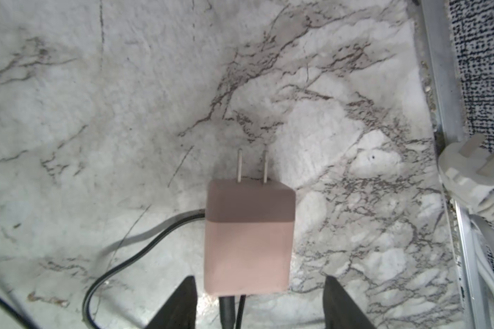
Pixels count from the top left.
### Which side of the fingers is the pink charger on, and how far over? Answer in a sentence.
The lateral move that lines the hand up with the pink charger is 0.3 inches to the left.

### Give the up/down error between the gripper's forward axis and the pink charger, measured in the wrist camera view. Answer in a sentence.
For the arm to point straight at the pink charger, its up/down shift in the gripper's own frame is 0.5 inches up.

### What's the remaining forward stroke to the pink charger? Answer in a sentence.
In the pointing direction, the distance still to close between the jaws and the pink charger is 0.6 inches.

